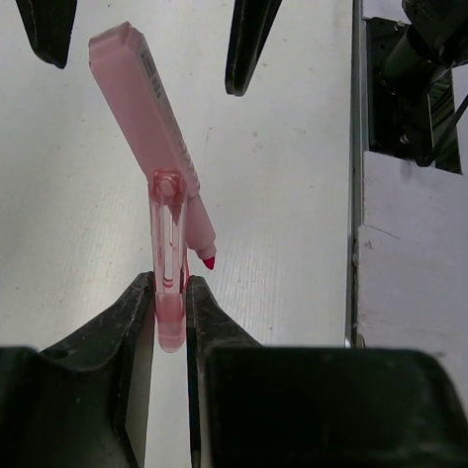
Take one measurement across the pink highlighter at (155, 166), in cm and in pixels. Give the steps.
Real size ≈ 8.0 cm
Opposite edges: (120, 24), (185, 282)
Size in pixels = √((185 - 120)² + (282 - 24)²) = 266 px
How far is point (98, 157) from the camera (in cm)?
38.4
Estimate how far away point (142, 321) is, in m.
0.10
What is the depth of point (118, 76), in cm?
9.6
